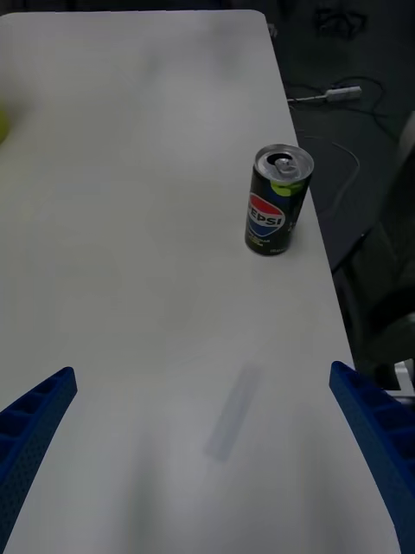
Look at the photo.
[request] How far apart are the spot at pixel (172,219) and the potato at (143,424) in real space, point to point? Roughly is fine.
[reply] The camera can't see the potato from here.
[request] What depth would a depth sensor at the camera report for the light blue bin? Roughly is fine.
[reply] I don't see a light blue bin.
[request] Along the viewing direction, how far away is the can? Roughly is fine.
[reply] 301 mm.
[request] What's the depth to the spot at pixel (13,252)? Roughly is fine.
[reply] 371 mm.
